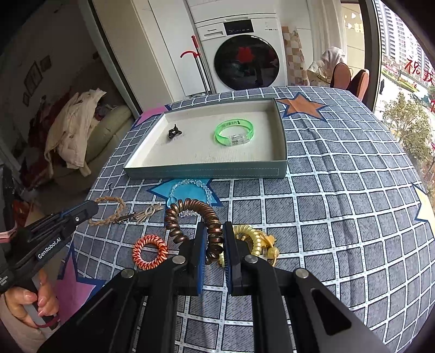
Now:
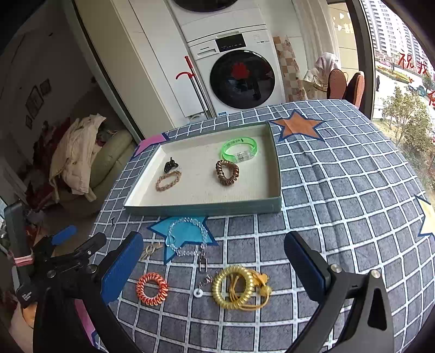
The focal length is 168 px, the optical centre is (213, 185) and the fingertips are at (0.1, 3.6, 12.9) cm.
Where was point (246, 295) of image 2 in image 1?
[254, 254]
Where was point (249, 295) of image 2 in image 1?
[257, 255]
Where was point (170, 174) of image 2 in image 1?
[173, 140]
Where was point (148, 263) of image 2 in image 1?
[147, 226]
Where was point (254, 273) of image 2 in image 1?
[261, 233]
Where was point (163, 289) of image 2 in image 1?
[163, 252]
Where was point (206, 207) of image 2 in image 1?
[211, 167]
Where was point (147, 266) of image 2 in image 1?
[146, 229]
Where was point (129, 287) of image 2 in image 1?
[124, 252]
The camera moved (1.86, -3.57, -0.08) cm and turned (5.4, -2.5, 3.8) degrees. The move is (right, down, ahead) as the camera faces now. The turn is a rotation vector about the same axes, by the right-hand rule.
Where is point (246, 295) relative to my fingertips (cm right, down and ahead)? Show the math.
Match in image 1: (254, 254)
Lens distortion: too large to triangulate
Depth by eye ≈ 15.2 cm
Right of the camera ≈ 3.6 cm
Down from the camera ≈ 12.1 cm
From the fingertips = (right, down, depth) - fingertips = (3.6, 12.1, 15.2) - (0.1, 3.6, 12.9) = (3.5, 8.5, 2.3) cm
Between the fingers? no
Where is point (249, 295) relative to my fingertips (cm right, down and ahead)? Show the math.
Match in image 1: (257, 255)
Lens distortion: too large to triangulate
Depth by eye ≈ 15.3 cm
Right of the camera ≈ 4.1 cm
Down from the camera ≈ 12.1 cm
From the fingertips = (right, down, depth) - fingertips = (4.1, 12.1, 15.3) - (0.1, 3.6, 12.9) = (4.0, 8.5, 2.4) cm
Between the fingers? no
